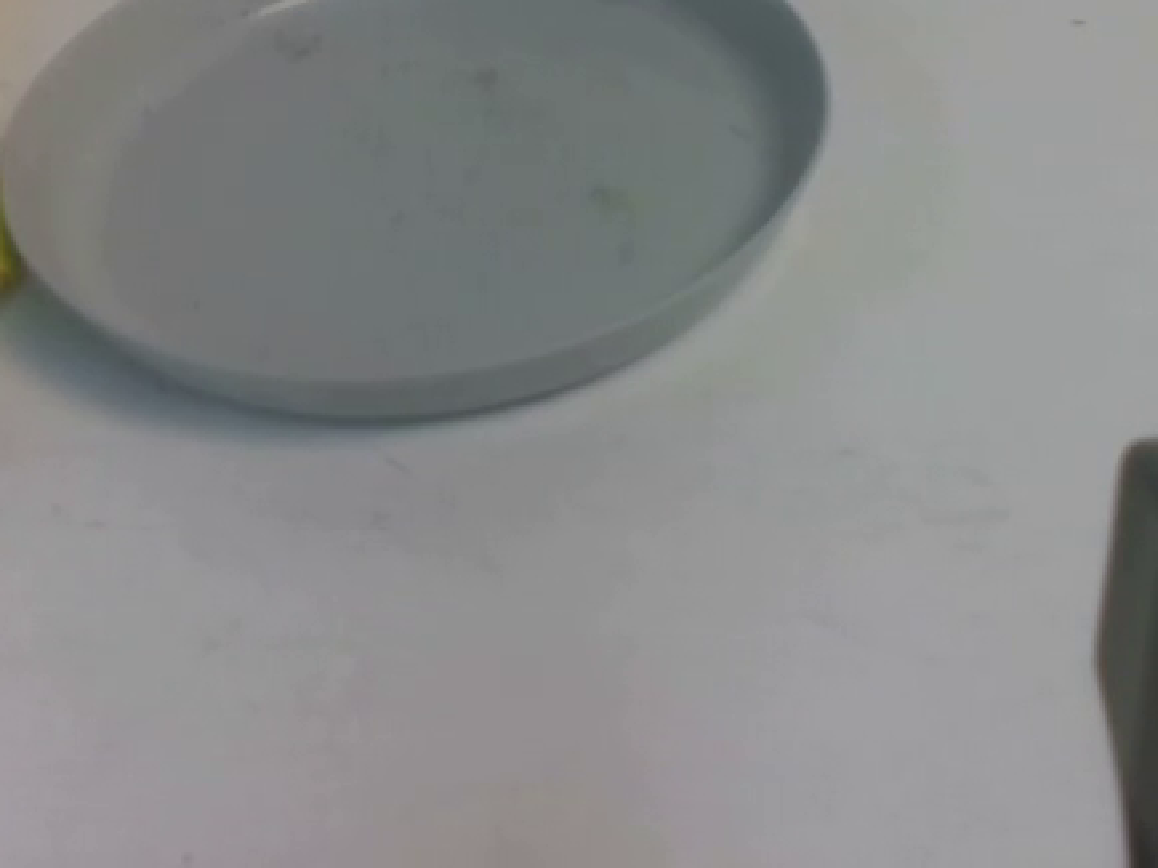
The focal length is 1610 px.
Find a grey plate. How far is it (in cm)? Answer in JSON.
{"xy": [419, 161], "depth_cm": 39.7}
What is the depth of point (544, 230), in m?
0.38
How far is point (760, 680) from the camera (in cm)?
28.3
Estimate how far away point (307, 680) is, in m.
0.29
